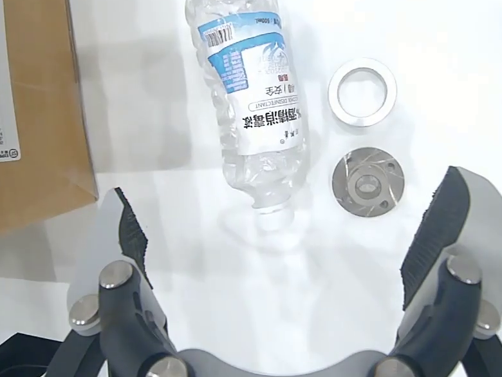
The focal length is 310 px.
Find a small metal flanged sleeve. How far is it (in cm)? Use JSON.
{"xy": [358, 64], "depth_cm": 23.4}
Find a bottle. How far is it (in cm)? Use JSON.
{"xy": [233, 17], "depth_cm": 20.1}
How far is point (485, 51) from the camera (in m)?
0.225
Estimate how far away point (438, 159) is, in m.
0.245
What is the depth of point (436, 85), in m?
0.236
